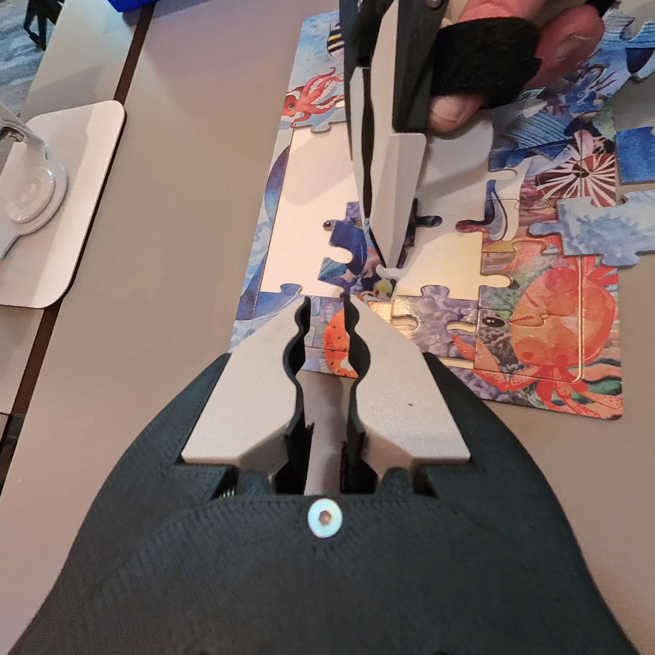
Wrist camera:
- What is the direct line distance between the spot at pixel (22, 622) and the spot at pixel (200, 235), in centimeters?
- around 29.4 centimeters
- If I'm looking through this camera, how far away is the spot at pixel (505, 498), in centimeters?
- around 5.6 centimeters
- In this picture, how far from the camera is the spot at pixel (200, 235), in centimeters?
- around 22.0 centimeters
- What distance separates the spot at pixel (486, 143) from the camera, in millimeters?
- around 131 millimeters
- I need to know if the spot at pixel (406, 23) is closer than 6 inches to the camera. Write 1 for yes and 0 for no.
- 1
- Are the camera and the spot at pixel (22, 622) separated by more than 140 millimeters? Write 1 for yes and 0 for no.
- 1
